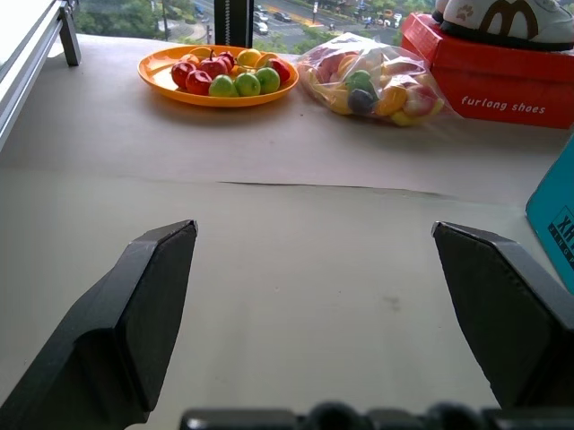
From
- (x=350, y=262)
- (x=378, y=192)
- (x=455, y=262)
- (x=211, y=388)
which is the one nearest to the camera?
(x=455, y=262)

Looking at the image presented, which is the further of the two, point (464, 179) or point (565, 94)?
point (565, 94)

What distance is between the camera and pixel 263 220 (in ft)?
0.81

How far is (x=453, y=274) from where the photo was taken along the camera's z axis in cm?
9.2

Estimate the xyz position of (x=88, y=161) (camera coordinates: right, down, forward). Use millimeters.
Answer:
(-159, -44, 283)

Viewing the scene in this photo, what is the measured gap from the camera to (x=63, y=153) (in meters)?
0.29

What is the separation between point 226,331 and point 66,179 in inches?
7.09

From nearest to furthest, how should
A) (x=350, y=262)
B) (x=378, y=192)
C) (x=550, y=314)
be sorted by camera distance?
(x=550, y=314), (x=350, y=262), (x=378, y=192)

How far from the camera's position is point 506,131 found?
0.42 metres

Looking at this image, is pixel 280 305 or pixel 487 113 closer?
pixel 280 305

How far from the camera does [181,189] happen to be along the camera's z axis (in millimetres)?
268

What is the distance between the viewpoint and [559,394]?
6.1 cm

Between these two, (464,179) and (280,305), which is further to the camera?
(464,179)

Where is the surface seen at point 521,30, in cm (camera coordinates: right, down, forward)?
(26.5, -20.9, 39.1)

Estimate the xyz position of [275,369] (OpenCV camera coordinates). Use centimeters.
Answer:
(-0.4, 7.1, 16.1)

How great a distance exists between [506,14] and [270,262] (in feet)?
1.29

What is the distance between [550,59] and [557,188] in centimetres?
23.9

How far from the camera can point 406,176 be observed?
312mm

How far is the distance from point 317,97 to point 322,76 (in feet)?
0.08

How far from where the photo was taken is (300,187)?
286mm

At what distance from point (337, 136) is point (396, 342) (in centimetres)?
23.8

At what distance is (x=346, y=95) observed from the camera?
1.282ft

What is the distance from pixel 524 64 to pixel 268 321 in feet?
1.38
